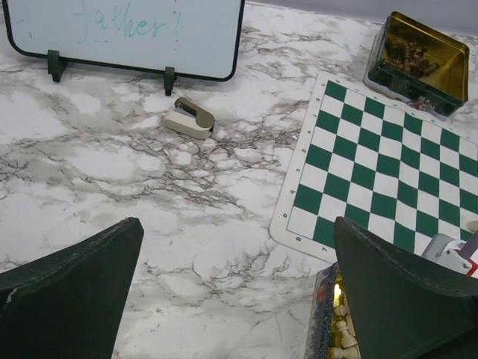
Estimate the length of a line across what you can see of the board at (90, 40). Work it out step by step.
Physical size: about 30.0 cm
Endpoints: (9, 40), (238, 40)
Size in pixels = 238 - 9 = 229 px
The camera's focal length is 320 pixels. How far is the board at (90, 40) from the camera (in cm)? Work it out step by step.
Distance from the camera = focal length * physical size / size in pixels = 320 * 30.0 / 229 = 41.9 cm
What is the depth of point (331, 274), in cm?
36.0
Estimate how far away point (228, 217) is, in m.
0.411
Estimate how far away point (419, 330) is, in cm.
7.5
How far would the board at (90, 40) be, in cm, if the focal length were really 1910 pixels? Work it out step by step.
Distance from the camera = focal length * physical size / size in pixels = 1910 * 30.0 / 229 = 250.2 cm
